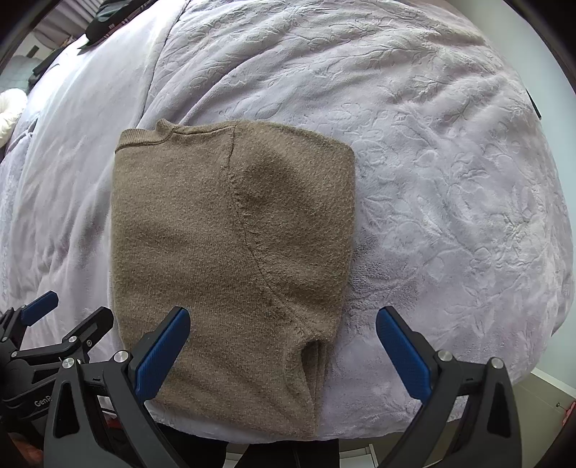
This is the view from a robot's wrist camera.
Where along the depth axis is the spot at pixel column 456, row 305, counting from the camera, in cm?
16.1
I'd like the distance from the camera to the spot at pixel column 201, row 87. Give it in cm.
21.3
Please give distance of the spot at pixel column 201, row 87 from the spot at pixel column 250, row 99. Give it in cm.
7.0
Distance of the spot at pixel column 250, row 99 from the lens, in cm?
21.7
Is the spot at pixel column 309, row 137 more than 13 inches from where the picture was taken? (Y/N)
N.
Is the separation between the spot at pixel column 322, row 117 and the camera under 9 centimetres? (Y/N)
N.
